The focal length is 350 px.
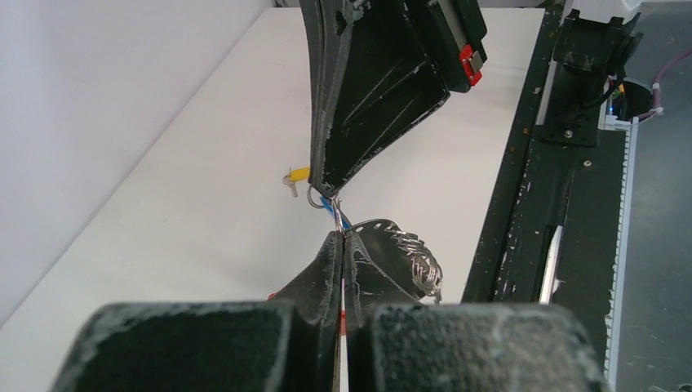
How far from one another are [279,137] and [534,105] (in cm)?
45.5

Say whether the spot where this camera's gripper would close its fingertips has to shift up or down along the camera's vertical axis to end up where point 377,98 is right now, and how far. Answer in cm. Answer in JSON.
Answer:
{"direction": "up", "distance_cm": 6.4}

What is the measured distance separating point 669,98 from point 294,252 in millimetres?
597

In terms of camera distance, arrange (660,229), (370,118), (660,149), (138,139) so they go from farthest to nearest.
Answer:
(138,139) > (660,149) > (660,229) > (370,118)

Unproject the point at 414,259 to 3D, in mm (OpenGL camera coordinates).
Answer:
(33, -30, -172)

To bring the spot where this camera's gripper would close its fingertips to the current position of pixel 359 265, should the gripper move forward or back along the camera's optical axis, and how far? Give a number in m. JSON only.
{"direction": "back", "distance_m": 0.045}

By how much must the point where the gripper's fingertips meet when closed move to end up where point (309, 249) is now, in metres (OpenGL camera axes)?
(-0.056, -0.061, -0.383)

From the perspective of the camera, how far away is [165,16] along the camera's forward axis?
0.741 m

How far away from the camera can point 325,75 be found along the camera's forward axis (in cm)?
15.9

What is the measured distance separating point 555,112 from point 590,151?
0.083 metres

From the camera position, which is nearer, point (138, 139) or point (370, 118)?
point (370, 118)

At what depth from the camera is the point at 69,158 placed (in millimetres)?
644

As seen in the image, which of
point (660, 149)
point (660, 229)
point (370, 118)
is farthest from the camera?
point (660, 149)

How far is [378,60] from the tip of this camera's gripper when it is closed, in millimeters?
83

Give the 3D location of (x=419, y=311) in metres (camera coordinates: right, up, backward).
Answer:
(0.007, -0.011, -0.034)

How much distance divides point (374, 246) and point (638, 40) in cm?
49.3

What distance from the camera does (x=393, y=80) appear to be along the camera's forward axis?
166 mm

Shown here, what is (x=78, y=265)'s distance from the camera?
0.637 m

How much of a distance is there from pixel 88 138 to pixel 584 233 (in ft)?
2.757

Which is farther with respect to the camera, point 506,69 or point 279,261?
point 506,69

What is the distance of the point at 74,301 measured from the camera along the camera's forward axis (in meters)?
0.595

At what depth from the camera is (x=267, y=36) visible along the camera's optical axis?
89.7cm

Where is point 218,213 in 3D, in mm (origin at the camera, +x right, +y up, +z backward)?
(-228, -29, -618)

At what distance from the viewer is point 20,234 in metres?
0.605

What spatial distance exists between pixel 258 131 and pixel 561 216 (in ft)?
1.806

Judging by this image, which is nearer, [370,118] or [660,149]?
[370,118]

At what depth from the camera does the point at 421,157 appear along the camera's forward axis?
573mm
